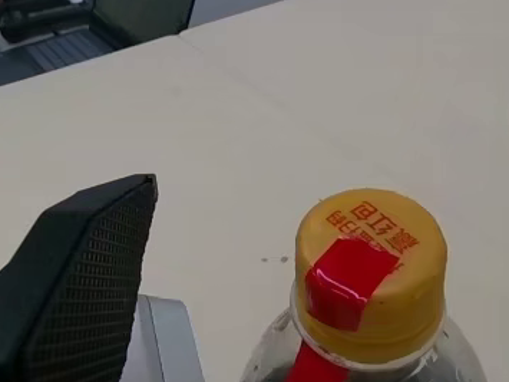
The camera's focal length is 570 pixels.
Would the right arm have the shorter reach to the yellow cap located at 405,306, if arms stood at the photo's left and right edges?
yes
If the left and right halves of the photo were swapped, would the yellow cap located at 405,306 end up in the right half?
no
